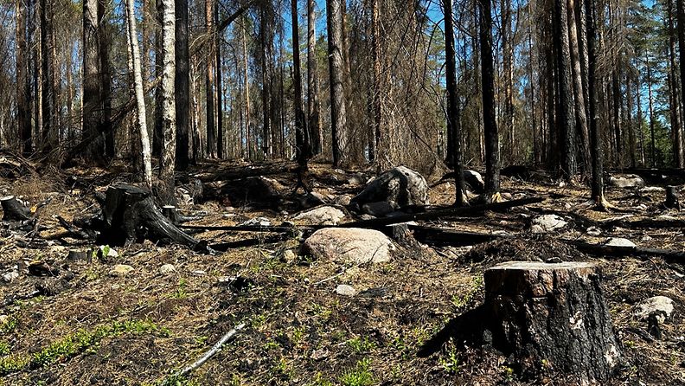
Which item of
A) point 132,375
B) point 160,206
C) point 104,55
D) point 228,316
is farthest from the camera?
point 104,55

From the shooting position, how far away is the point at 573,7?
13453 mm

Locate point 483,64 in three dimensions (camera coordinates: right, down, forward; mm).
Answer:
(2245, -2052, 8195)

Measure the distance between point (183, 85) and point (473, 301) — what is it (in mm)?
10053

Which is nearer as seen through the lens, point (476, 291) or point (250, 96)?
point (476, 291)

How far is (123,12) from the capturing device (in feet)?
35.2

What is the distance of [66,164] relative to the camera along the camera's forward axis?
446 inches

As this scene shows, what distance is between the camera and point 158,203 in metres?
7.92

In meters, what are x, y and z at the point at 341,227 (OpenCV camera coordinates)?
(-0.02, 0.42, 6.27)

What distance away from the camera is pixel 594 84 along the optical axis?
8367 millimetres

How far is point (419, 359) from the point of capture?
3303 millimetres

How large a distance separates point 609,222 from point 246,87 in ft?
86.2

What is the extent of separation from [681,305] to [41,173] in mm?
9922

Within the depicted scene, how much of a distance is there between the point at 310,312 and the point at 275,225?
3302 mm

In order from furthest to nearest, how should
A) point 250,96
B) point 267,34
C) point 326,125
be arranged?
point 250,96
point 326,125
point 267,34

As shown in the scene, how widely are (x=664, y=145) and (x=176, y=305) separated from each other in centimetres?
5207

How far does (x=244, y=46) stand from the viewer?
30156mm

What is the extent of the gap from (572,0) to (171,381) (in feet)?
45.6

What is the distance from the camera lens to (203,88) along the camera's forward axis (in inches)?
1662

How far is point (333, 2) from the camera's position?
44.2 feet

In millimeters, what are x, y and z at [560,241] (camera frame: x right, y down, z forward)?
(2355, 520, 5555)

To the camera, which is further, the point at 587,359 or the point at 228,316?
the point at 228,316
